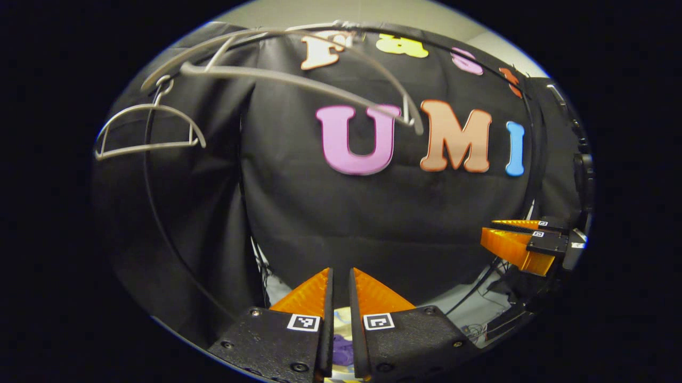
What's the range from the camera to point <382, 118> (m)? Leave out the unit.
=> 0.530
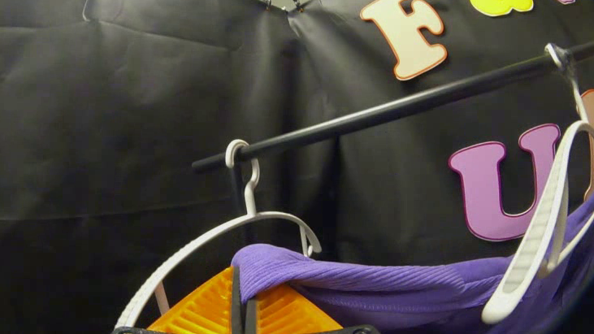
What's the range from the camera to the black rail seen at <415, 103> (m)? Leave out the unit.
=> 0.190
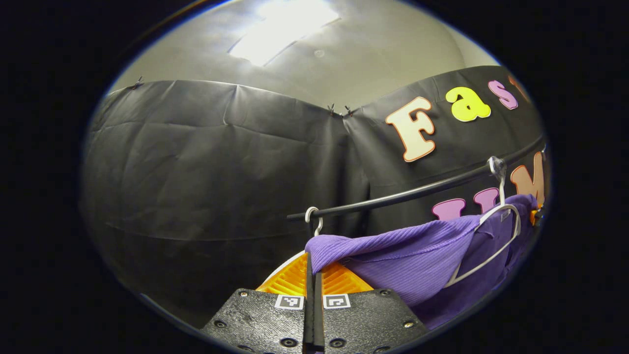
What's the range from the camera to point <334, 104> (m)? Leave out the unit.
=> 1.048
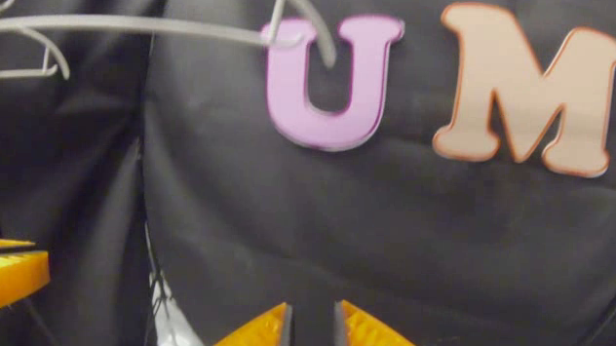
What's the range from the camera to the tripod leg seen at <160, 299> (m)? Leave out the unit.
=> 0.899
